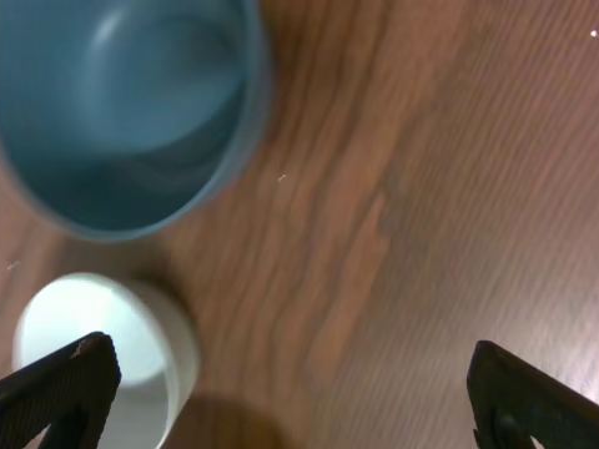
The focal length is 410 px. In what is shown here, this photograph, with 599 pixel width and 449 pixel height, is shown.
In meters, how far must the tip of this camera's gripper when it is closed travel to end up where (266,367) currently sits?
0.164

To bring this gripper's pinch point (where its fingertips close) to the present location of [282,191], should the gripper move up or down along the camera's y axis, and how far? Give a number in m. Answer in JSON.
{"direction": "up", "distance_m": 0.054}

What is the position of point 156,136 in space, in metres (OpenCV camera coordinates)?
(-0.091, -0.056, 0.254)

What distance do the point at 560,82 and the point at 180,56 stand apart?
204 mm

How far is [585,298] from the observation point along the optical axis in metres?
0.194

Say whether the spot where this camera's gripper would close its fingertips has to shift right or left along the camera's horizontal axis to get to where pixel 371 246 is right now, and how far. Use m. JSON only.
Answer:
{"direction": "right", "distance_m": 0.042}

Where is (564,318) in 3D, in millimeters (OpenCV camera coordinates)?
(128, 46, 198)

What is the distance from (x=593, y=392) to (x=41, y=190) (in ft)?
0.989

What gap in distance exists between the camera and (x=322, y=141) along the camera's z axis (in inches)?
8.82

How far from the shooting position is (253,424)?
25.6 cm

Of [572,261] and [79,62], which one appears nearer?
[572,261]

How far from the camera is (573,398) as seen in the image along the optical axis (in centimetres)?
6.7

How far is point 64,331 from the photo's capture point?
27.8cm

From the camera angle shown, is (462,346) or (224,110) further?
(224,110)

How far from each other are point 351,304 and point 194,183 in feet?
0.385

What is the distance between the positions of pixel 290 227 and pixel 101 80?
0.159 meters

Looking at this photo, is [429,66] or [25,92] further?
[25,92]

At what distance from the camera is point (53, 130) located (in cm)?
24.5

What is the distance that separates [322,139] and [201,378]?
0.173 metres

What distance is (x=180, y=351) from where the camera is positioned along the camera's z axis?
241mm

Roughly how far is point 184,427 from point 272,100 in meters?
0.223

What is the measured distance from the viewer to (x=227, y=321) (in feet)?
0.833

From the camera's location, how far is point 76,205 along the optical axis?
0.720 feet

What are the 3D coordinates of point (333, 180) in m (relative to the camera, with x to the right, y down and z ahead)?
(0.019, -0.024, 0.224)

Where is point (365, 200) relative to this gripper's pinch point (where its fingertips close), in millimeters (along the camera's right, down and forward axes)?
(38, -48, 126)
